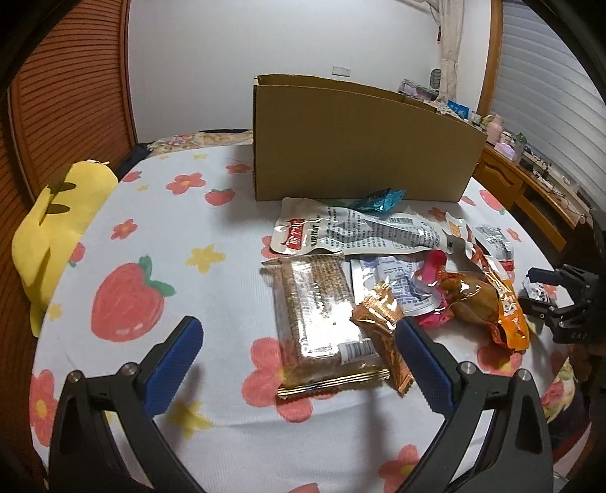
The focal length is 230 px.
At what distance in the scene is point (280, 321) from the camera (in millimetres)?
142

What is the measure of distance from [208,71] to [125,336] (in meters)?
2.045

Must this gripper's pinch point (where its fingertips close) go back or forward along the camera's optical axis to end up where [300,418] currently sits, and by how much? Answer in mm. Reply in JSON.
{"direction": "back", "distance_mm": 27}

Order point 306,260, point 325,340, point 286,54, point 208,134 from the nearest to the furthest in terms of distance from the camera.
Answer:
point 325,340
point 306,260
point 208,134
point 286,54

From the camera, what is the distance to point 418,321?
140 millimetres

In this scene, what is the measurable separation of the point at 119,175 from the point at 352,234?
899 mm

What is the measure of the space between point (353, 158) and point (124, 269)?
0.796ft

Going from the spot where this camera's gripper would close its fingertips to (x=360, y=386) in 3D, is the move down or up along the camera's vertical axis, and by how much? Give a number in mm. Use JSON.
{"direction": "down", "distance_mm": 45}

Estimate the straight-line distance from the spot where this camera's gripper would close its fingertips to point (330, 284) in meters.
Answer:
0.028

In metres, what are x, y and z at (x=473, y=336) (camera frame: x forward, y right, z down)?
(0.141, 0.140, 0.069)

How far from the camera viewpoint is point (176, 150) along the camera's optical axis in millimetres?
921

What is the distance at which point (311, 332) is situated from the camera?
122 millimetres

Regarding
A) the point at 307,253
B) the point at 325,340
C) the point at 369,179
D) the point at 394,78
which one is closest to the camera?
the point at 325,340

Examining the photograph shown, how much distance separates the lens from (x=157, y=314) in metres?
0.138

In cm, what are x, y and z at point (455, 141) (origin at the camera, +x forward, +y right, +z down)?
(21.4, 18.9, -13.4)

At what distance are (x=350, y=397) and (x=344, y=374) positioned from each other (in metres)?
0.017

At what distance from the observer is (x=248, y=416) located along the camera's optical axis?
0.101 meters

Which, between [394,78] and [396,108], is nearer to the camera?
[396,108]

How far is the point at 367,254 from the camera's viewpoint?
19.0cm

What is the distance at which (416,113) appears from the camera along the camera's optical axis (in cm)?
18.5

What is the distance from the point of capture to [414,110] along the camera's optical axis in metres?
0.182

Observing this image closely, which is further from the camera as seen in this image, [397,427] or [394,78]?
[394,78]

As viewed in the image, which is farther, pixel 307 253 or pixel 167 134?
pixel 167 134

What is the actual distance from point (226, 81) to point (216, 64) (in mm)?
188

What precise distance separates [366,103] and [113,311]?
0.905ft

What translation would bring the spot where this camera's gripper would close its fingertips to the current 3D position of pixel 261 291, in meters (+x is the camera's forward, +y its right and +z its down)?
(0.031, -0.027, -0.007)

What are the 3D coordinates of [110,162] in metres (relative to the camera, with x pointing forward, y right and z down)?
(0.658, -0.776, -0.367)
